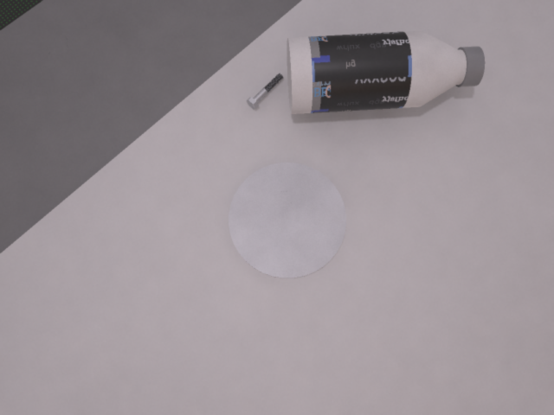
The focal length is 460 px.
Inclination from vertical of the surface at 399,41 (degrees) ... 70
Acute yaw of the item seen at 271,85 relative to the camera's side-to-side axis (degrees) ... 46
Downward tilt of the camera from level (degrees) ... 78
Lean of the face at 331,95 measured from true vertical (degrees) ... 30
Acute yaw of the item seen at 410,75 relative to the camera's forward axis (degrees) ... 87
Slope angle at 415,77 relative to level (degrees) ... 39
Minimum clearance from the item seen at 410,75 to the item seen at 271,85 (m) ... 0.003
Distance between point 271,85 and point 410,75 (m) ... 0.112
